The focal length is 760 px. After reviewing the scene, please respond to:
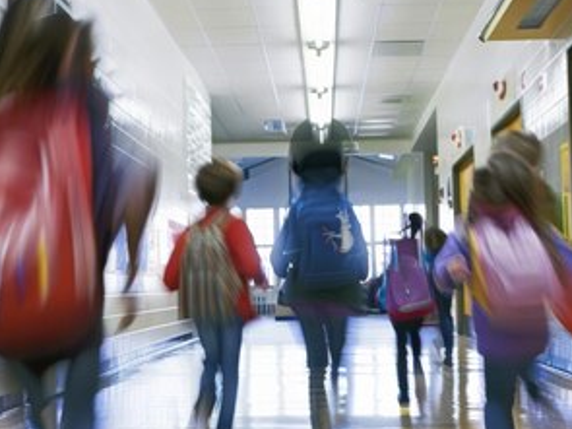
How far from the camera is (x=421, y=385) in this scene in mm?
5130

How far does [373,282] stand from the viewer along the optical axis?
7.86 metres

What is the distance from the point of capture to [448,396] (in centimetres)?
462

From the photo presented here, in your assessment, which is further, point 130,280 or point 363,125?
point 363,125

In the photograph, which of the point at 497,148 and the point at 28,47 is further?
the point at 497,148

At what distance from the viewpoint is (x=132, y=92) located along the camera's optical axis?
7.30 m

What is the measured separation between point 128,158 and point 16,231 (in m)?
0.38

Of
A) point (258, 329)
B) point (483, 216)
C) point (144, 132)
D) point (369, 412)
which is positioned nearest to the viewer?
point (483, 216)

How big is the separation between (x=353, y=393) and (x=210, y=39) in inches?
216

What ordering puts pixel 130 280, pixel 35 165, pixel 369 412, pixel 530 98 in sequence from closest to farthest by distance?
pixel 35 165 < pixel 130 280 < pixel 369 412 < pixel 530 98

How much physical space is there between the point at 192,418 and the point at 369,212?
15.0 meters

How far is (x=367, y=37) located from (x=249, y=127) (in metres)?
5.63

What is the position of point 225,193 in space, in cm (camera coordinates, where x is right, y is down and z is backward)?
(-26, -9, -333)

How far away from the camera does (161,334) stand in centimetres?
880

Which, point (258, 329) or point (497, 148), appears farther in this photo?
point (258, 329)

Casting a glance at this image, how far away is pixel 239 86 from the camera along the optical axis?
11298mm

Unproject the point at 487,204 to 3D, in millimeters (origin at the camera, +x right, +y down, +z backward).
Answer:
(615, -29, -2284)

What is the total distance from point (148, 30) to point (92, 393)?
22.5ft

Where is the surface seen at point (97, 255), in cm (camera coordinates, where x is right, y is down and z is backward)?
(-37, 8, -152)

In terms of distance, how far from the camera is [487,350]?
219cm

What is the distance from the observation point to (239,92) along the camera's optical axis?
1165 cm

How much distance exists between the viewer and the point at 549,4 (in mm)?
5246

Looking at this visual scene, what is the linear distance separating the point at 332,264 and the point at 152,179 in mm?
1099
